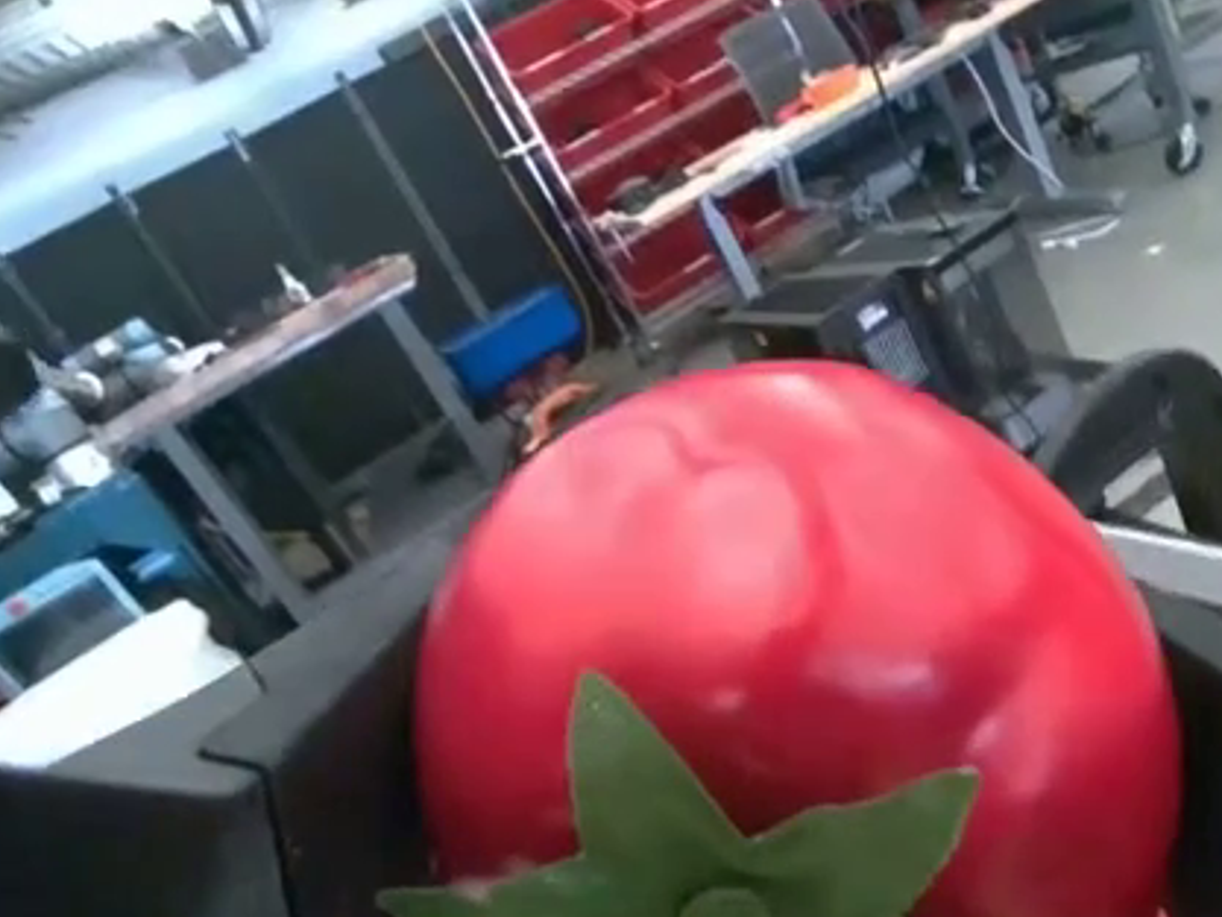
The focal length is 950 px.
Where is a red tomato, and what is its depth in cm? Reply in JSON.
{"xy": [778, 546], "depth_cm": 6.9}
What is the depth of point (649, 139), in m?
3.671
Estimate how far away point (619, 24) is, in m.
3.661
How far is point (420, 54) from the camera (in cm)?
398.2
